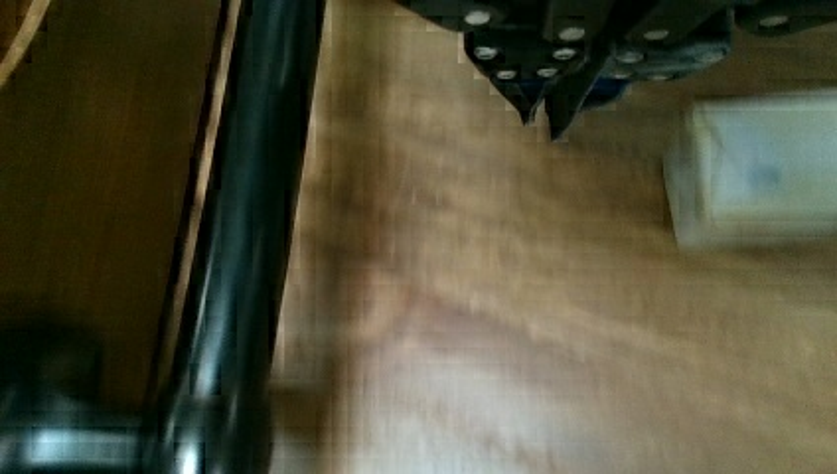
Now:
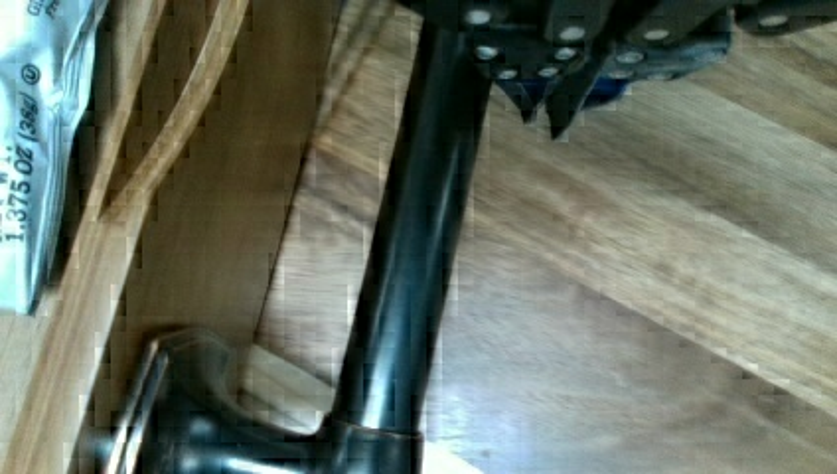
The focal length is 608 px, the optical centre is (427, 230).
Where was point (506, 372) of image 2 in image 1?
hidden
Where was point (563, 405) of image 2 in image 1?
hidden
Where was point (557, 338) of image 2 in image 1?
hidden
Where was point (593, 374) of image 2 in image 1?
hidden
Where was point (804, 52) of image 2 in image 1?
out of view
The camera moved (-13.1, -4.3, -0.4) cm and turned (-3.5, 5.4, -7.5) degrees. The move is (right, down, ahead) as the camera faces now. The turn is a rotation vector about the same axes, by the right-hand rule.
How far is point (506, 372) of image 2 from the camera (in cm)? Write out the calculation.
In image 1: hidden, so can't triangulate
Depth ≈ 20.9 cm
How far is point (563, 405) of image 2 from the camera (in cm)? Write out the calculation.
In image 1: hidden, so can't triangulate
Depth ≈ 20.7 cm
